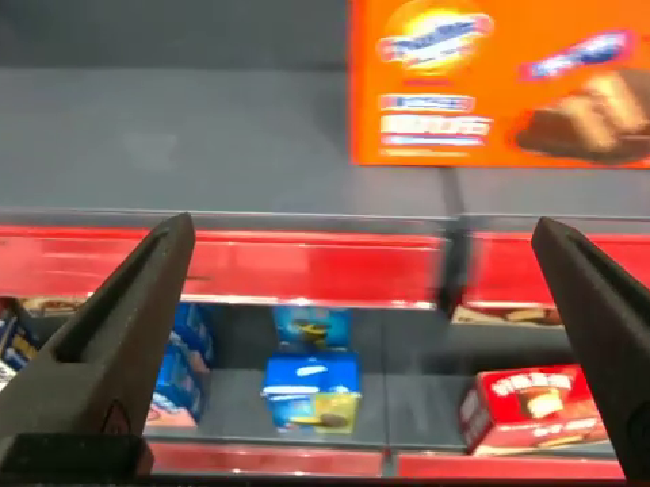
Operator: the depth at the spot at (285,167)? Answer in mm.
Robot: 247 millimetres from the camera.
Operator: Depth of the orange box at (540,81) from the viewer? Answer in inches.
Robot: 7.8 inches.
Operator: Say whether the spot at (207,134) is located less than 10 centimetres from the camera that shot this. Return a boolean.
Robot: False
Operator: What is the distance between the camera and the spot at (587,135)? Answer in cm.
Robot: The camera is 21.9 centimetres from the spot at (587,135).
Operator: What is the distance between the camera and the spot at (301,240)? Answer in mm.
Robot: The spot at (301,240) sits about 219 millimetres away.
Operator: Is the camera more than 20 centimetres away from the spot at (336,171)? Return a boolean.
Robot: True
